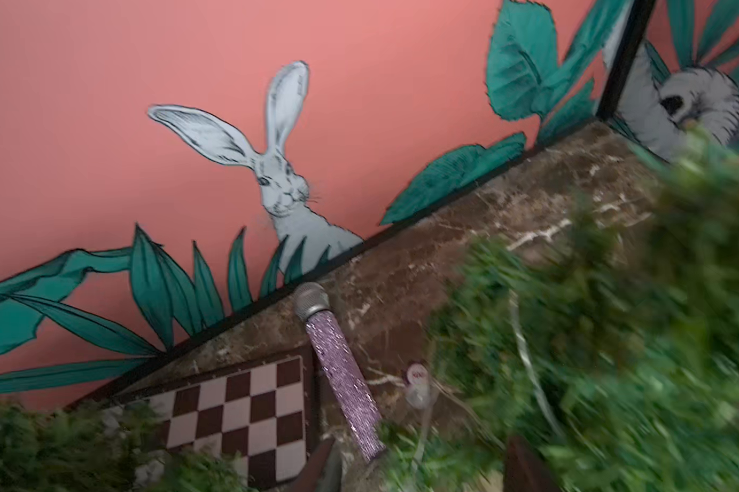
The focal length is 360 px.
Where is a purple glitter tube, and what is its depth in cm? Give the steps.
Pixel: (342, 372)
Endpoints: (302, 284), (381, 452)
Size in pixels = sqrt((381 - 302)^2 + (452 - 284)^2) = 186 px
Actual size: about 23.0 cm
Depth = focal length * actual size / size in pixels = 360 * 23.0 / 186 = 44.5 cm
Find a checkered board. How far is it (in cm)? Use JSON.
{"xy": [243, 408], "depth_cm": 43.5}
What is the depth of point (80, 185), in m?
0.360
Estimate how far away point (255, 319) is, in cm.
53.6
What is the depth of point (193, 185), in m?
0.422
